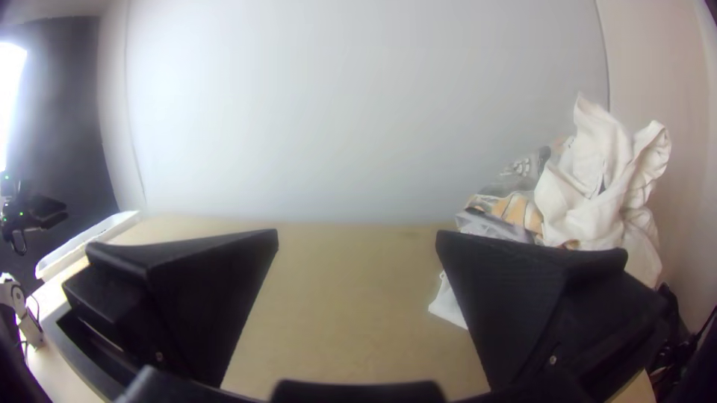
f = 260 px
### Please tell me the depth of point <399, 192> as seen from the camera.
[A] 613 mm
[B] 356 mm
A

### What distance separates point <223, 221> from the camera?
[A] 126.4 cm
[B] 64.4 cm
B

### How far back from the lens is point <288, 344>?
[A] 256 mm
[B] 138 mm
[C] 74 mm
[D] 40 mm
A

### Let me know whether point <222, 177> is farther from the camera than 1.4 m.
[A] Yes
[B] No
B

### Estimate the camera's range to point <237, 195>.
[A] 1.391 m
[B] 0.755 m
B

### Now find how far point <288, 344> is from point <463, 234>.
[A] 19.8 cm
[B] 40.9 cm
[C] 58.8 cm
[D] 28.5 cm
D

